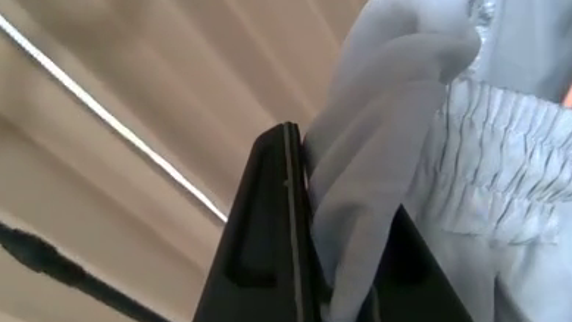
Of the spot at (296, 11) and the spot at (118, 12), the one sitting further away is the spot at (296, 11).
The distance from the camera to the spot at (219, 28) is 75.8cm.
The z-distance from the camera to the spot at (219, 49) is 76.8cm.
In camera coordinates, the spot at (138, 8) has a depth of 69.2cm.
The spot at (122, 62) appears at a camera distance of 73.0cm.
